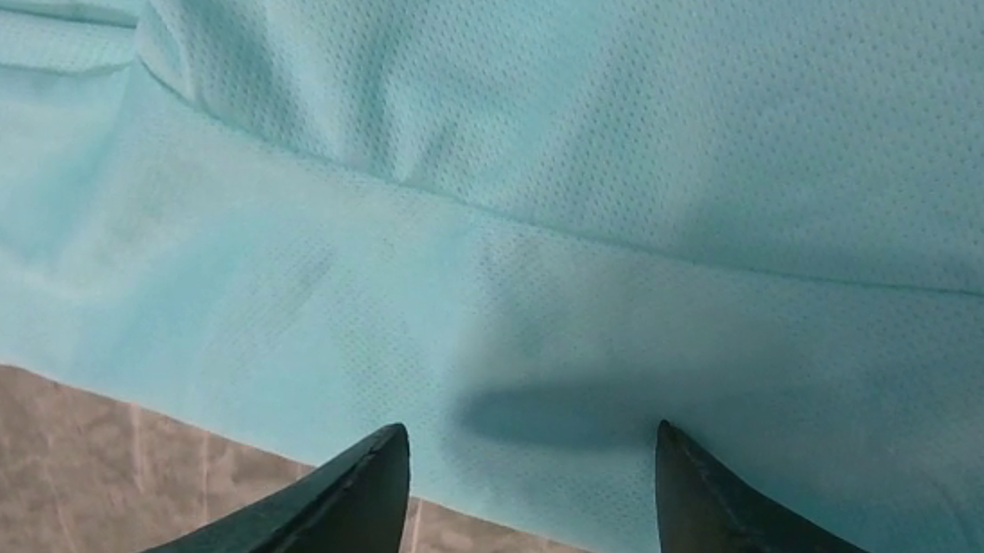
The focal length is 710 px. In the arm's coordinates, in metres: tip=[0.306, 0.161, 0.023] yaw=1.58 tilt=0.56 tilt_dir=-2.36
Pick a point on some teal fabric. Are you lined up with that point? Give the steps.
Teal fabric: pixel (523, 196)
Spot straight below the gripper: (539, 431)
Gap right in the picture ≈ -0.004 m
Gap up in the picture ≈ 0.050 m
Picture right, in the arm's axes = (cos(yaw), sin(yaw)) = (cos(1.58), sin(1.58)) = (-0.009, 1.000)
Picture up, in the arm's axes = (-sin(yaw), cos(yaw)) = (-1.000, -0.009)
Move = gap right * picture right + gap up * picture up = -0.004 * (-0.009, 1.000) + 0.050 * (-1.000, -0.009) = (-0.050, -0.004) m
Target = tip + move = (0.306, 0.161) + (-0.050, -0.004) = (0.256, 0.157) m
Length of the move = sqrt((-0.050)^2 + (-0.004)^2) = 0.050 m
Lined up (within 0.02 m)? 0.050 >= 0.02, so no
